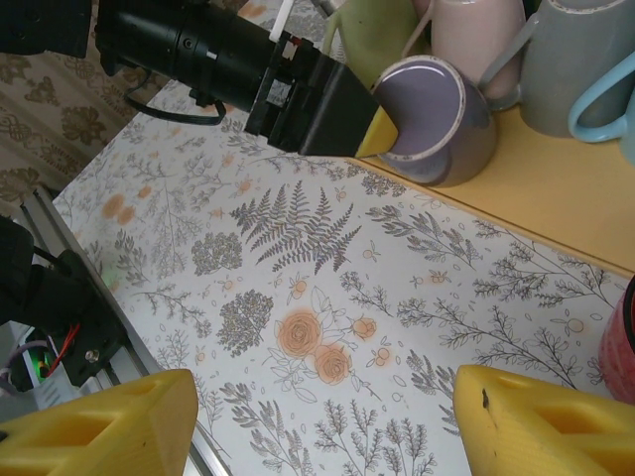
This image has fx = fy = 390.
[request] To approach the red cup @ x=618, y=339 from the side facing the purple mug @ x=440, y=113, do I come in from the right or left, in the camera view?
[reply] Left.
[request] To grab the purple mug @ x=440, y=113, should the gripper move toward the right or left side of the image?
[reply] Right.
[request] Measuring distance in pixels from the image's bottom edge, which of the purple mug @ x=440, y=113 or the red cup @ x=618, y=339 is farther?
[reply] The purple mug.
[request] Trimming the picture strip by strip from its top, does the purple mug @ x=440, y=113 survive longer than the red cup @ x=618, y=339?
[reply] No.
[request] To extend this photo's scene beyond the gripper, continuing away from the light blue mug @ x=600, y=133, should I add canvas on the right or left edge?
[reply] Left.
